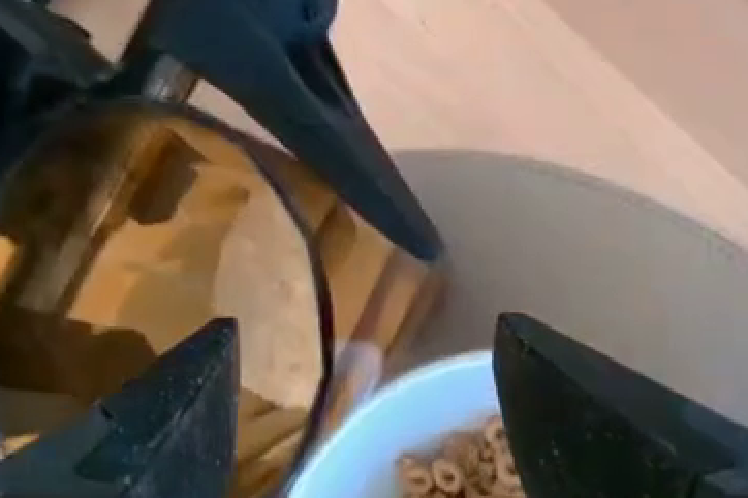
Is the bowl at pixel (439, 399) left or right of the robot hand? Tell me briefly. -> In this image, the bowl at pixel (439, 399) sits on the gripper's right.
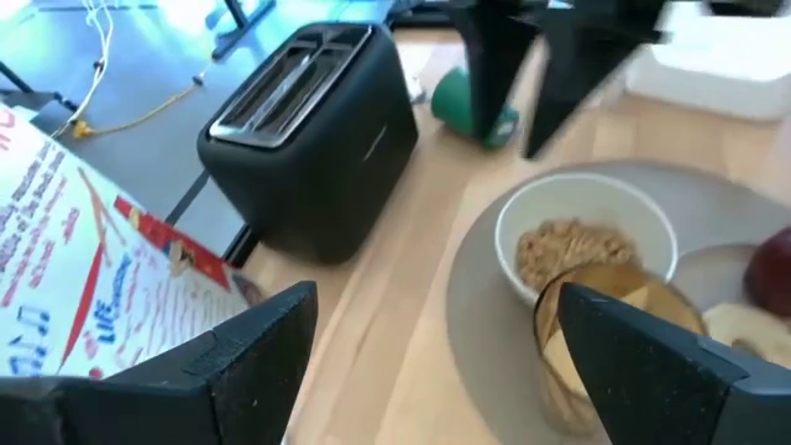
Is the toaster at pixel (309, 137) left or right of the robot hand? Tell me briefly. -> In this image, the toaster at pixel (309, 137) sits on the gripper's left.
